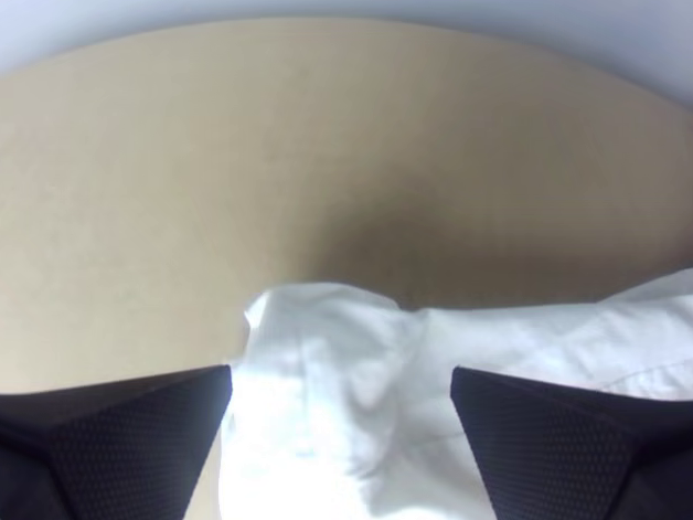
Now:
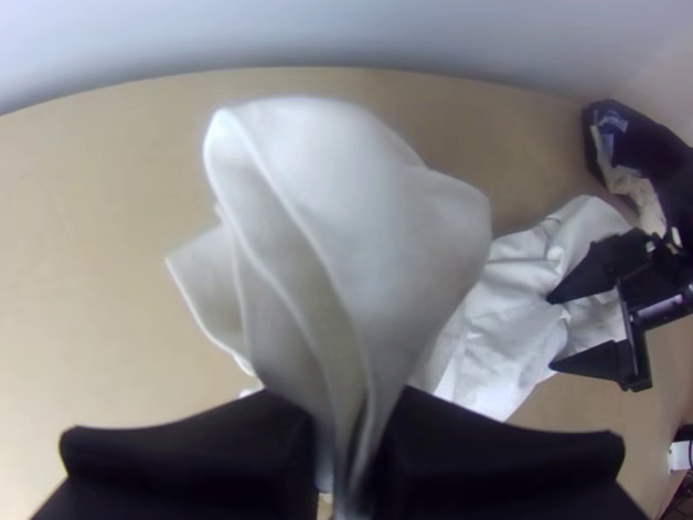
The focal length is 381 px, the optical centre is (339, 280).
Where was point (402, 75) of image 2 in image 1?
[582, 69]
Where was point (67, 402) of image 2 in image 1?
hidden
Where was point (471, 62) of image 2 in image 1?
[624, 66]
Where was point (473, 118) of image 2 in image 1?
[646, 130]
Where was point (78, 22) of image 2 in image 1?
out of view
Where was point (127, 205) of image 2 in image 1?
[294, 170]
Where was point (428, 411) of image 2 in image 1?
on the gripper
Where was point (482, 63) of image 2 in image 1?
[634, 69]
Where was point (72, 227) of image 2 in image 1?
[211, 190]
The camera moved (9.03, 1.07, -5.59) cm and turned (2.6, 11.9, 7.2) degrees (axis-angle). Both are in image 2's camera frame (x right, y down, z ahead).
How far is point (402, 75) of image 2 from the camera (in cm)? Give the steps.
Match in image 1: (582, 69)
Lens distortion: too large to triangulate
Depth: about 42.6 cm
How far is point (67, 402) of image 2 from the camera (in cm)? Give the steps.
Match in image 1: hidden, so can't triangulate
Depth: about 20.7 cm
